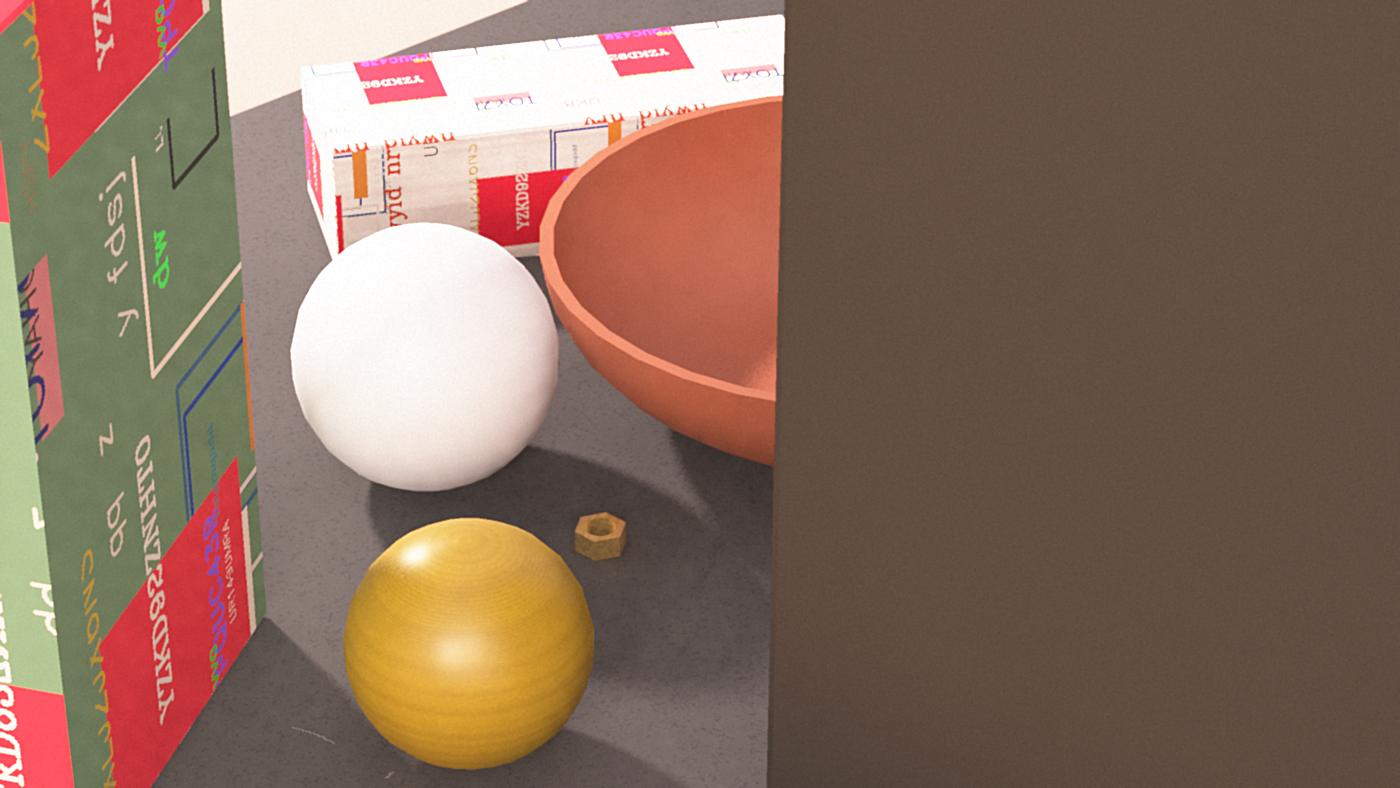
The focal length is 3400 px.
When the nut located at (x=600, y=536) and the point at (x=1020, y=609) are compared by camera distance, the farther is the nut located at (x=600, y=536).
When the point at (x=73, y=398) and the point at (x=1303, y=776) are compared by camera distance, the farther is the point at (x=73, y=398).
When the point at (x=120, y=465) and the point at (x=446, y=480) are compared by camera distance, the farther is the point at (x=446, y=480).
